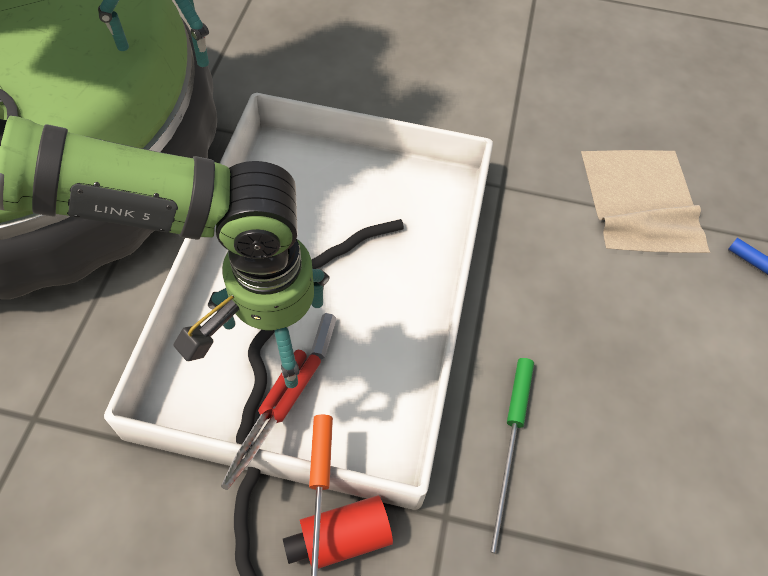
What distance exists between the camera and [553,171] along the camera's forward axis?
1.113 meters

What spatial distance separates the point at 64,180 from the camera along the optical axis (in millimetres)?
488

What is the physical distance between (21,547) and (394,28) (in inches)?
39.72

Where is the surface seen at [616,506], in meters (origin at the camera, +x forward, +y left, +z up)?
(0.840, -0.282, -0.265)

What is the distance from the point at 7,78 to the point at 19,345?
13.29 inches

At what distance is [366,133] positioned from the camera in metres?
1.085

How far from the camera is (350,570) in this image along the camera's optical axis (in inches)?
31.03

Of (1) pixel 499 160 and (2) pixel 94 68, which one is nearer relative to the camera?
(2) pixel 94 68

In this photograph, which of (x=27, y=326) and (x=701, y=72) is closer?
(x=27, y=326)

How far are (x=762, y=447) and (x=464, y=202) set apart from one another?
20.54 inches

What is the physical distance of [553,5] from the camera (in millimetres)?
1332

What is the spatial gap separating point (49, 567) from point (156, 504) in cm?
12.7

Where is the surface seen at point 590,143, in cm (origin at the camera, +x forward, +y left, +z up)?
(114.9, -34.2, 23.9)

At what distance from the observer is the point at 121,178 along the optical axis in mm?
501

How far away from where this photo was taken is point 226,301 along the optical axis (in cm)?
63.0

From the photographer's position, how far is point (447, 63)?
1.233 metres

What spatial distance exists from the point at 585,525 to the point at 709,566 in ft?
0.481

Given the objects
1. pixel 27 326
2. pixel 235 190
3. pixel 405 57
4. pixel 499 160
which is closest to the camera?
pixel 235 190

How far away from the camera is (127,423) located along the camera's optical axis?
79.1cm

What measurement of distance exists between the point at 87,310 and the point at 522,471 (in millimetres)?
613

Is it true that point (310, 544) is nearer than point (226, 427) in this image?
Yes

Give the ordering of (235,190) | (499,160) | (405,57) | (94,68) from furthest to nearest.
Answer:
(405,57)
(499,160)
(94,68)
(235,190)

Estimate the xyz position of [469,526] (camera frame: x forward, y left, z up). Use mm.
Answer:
(820, -101, -282)
